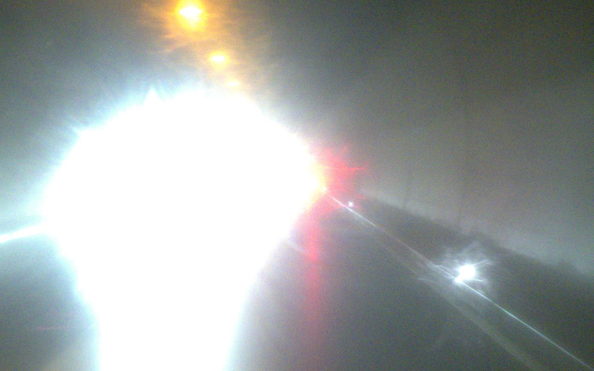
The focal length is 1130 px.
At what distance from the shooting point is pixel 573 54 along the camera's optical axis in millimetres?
14368

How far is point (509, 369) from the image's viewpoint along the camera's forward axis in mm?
8781

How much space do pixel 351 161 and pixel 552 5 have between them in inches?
586

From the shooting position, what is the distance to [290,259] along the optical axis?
2921cm

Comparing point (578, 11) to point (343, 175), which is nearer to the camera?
point (578, 11)

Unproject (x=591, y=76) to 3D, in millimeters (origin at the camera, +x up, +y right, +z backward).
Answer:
(1317, 3592, -13763)

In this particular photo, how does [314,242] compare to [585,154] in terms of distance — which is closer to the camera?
[585,154]

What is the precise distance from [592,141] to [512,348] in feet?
15.7

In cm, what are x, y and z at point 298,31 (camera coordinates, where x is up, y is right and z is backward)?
(418, 5, -3085)

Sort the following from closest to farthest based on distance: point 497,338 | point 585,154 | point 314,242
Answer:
point 497,338 < point 585,154 < point 314,242

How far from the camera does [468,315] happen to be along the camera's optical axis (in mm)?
11591

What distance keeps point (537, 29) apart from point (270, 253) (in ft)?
46.2

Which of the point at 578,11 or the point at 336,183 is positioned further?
the point at 336,183

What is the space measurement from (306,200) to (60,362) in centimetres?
2073

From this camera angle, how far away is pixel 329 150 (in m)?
29.1

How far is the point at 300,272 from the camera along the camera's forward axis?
2885cm

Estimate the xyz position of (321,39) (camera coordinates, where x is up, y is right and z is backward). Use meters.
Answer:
(3.98, 0.67, -30.92)

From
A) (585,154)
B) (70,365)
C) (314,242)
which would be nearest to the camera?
(70,365)

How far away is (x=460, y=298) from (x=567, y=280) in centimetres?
136

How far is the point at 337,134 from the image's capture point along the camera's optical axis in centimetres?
2911

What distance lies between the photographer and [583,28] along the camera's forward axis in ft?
44.7

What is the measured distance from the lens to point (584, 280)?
526 inches

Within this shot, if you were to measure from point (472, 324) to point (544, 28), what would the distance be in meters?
5.76
